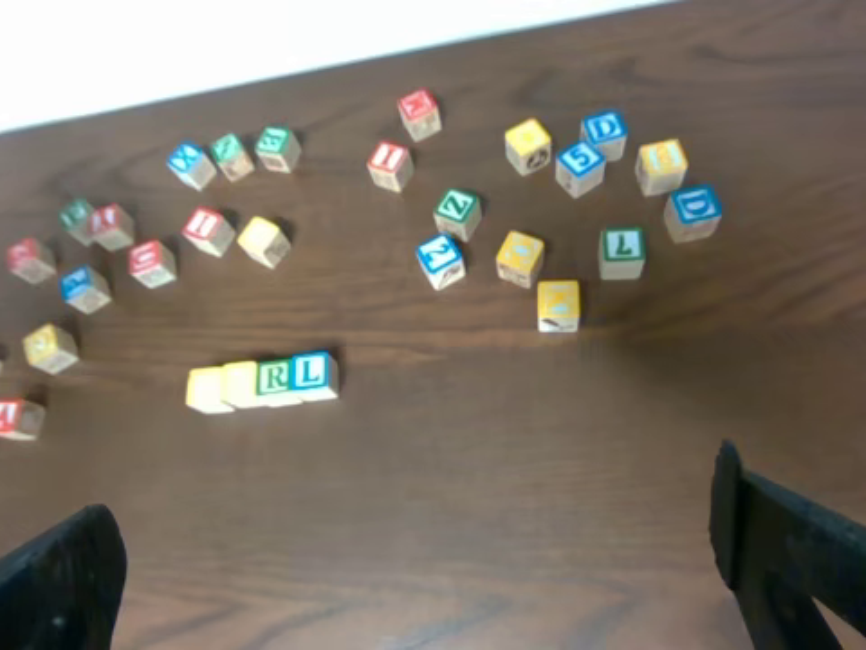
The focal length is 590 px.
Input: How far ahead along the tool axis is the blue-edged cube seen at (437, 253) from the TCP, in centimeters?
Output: 38.9 centimeters from the fingertips.
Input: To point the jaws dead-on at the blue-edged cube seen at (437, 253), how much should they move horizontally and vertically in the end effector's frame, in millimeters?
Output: You'd move 29 millimeters to the right and 77 millimeters down.
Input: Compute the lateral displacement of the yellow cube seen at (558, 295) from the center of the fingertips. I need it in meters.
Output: Best guess: 0.119 meters to the right.
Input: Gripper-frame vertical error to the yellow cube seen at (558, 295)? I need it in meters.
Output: The up/down offset of the yellow cube seen at (558, 295) from the tool axis, in gripper coordinates, is 0.094 meters down.
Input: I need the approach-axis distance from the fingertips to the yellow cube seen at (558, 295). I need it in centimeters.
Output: 34.2 centimeters in the pointing direction.
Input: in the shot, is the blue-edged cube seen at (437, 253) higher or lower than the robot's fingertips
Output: In the shot, the blue-edged cube seen at (437, 253) appears higher than the robot's fingertips.
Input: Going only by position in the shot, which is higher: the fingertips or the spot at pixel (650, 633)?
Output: The fingertips are higher in the shot.
